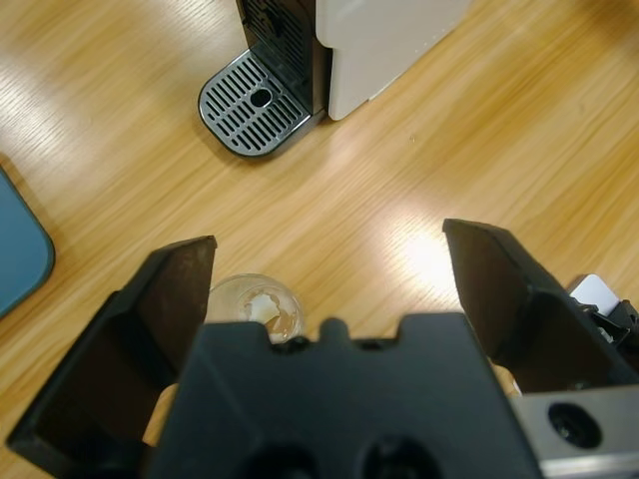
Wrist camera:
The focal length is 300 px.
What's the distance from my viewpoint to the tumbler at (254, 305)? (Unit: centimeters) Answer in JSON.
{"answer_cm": 27.0}
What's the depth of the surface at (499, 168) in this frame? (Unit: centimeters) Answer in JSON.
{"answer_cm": 29.3}
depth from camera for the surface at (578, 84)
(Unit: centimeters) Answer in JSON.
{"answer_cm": 30.5}
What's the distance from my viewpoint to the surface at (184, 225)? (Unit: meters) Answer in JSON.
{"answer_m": 0.272}
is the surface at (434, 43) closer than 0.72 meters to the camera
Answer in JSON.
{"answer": true}
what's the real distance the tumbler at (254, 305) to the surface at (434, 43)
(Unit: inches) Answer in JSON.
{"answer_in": 12.3}
